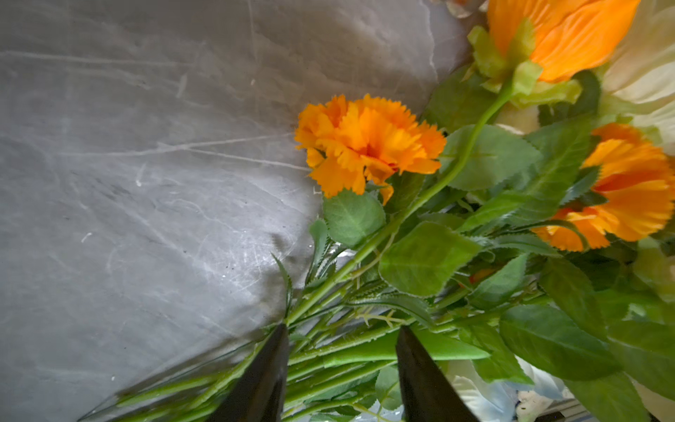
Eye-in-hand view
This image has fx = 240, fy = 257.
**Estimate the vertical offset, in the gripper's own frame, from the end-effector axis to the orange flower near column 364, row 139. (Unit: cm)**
6.6 cm up

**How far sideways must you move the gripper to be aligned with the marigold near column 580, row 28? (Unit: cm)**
11.3 cm right

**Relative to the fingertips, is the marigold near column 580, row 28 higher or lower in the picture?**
higher

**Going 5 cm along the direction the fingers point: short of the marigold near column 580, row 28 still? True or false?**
true

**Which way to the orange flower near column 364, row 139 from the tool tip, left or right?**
right

